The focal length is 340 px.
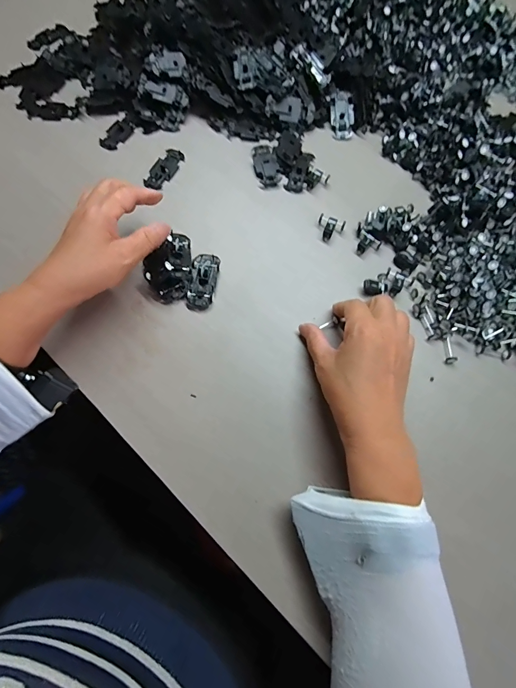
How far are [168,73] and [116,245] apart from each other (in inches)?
11.73

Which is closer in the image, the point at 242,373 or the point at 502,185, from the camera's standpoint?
the point at 242,373

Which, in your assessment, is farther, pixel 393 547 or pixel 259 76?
pixel 259 76

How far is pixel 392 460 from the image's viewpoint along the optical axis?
0.247 meters

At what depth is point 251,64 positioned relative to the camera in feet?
1.468

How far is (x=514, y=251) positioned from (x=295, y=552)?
1.279ft

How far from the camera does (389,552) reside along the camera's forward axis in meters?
0.224

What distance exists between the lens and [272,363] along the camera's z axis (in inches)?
13.72

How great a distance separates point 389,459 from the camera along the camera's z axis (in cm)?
24.7

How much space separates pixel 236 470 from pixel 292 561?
0.088 meters

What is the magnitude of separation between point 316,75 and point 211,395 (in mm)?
455

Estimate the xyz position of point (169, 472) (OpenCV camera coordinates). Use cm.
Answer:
(-8.3, 12.0, 31.8)

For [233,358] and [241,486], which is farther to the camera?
[233,358]

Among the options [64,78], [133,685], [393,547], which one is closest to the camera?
[393,547]

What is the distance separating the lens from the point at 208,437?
33.3 cm

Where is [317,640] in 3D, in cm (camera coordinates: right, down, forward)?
(4.4, 22.2, 25.4)

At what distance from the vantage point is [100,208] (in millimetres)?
299

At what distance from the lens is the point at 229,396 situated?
0.344 meters

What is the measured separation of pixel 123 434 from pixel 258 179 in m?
0.337

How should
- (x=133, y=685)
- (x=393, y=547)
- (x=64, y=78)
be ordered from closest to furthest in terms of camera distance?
1. (x=393, y=547)
2. (x=133, y=685)
3. (x=64, y=78)

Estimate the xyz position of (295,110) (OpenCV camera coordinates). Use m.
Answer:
(0.049, -0.309, 0.449)

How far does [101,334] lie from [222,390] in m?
0.137

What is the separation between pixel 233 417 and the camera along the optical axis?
33.9 centimetres
